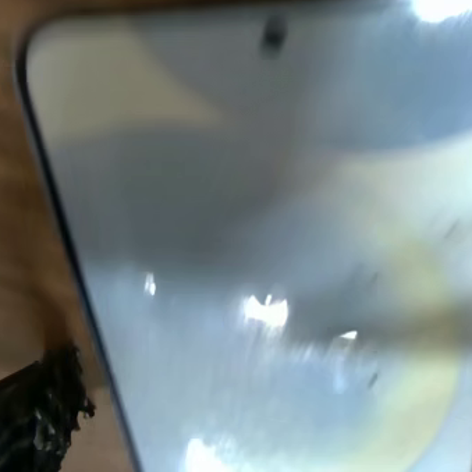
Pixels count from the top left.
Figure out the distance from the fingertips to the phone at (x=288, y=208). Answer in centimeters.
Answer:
4.0
